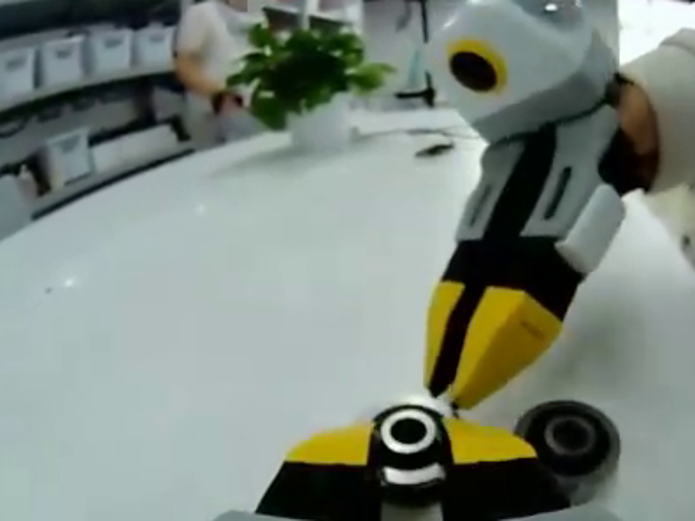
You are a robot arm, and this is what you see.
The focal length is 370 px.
The straight-line distance between the metal wheel at <411, 434> and the spot at <306, 328> is 11 cm.
The straight-line distance between the spot at <127, 455> and the spot at <427, 167> is 54 cm.
The straight-line distance between the spot at <562, 88> and the spot at <462, 313> is 10 cm.
The straight-line distance between the spot at <501, 414> and the spot at <525, 314> is 6 cm.
